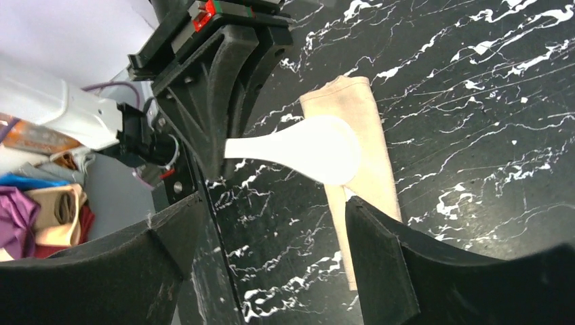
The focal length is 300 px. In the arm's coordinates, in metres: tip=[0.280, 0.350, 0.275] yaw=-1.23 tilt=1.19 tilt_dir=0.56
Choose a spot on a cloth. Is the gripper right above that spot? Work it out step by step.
Cloth: at (344, 99)
Going straight down, the gripper lands at: (377, 225)
Error right in the picture ~ -0.022 m
Error up in the picture ~ 0.165 m
Picture right, in the arm's axes = (cos(yaw), sin(yaw)) = (cos(-1.23), sin(-1.23)) = (0.334, -0.942)
Picture up, in the arm's axes = (-sin(yaw), cos(yaw)) = (0.942, 0.334)
Move = error right * picture right + error up * picture up = -0.022 * (0.334, -0.942) + 0.165 * (0.942, 0.334) = (0.148, 0.076) m
Goal = tip + move = (0.280, 0.350) + (0.148, 0.076) = (0.428, 0.426) m
Distance to move = sqrt(0.148**2 + 0.076**2) = 0.166 m
Lined up (within 0.02 m)? 0.166 >= 0.02, so no
